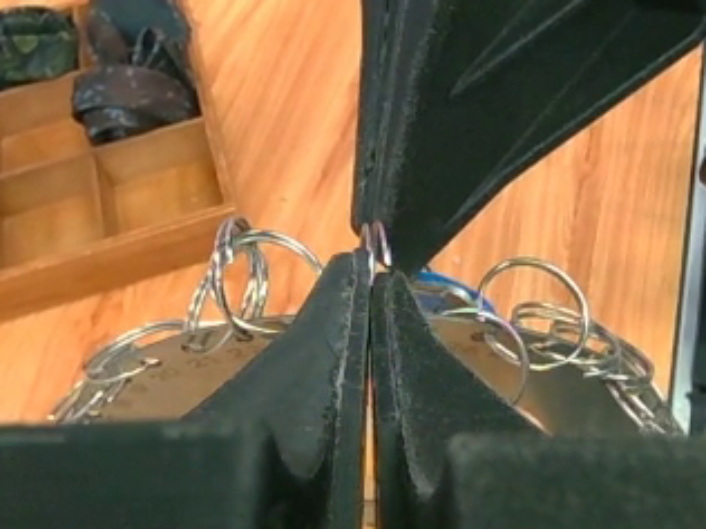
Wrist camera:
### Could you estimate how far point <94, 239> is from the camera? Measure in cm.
About 63.3 centimetres

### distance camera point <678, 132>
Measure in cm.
About 63.5 centimetres

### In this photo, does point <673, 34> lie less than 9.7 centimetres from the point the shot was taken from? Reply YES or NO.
NO

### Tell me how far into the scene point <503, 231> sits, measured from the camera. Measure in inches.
About 23.9 inches

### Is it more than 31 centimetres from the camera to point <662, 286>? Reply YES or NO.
YES

